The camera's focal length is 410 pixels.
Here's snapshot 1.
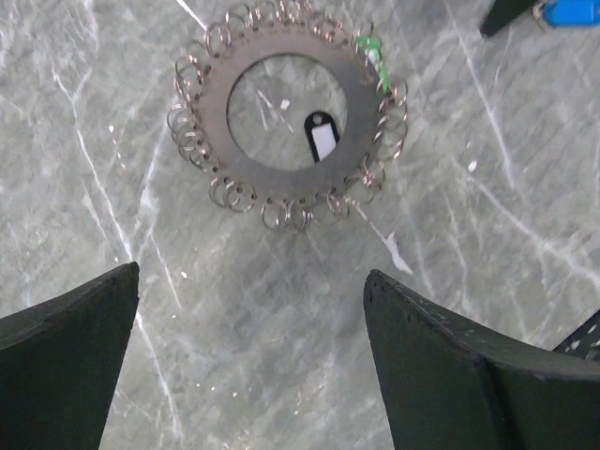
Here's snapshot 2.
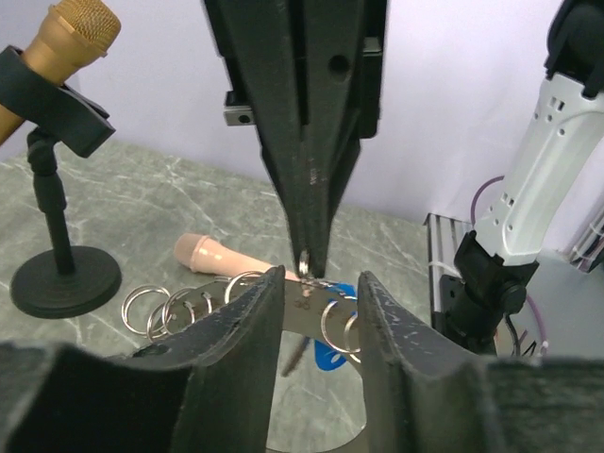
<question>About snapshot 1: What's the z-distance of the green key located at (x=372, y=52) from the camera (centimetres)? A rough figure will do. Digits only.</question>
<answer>29</answer>
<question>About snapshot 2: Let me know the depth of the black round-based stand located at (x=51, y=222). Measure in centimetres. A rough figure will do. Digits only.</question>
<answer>42</answer>
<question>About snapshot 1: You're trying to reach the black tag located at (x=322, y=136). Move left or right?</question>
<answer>right</answer>
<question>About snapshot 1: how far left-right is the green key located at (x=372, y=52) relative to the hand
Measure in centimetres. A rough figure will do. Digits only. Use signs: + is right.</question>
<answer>8</answer>
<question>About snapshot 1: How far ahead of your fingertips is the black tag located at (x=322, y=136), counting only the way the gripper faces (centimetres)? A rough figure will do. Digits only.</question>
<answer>15</answer>
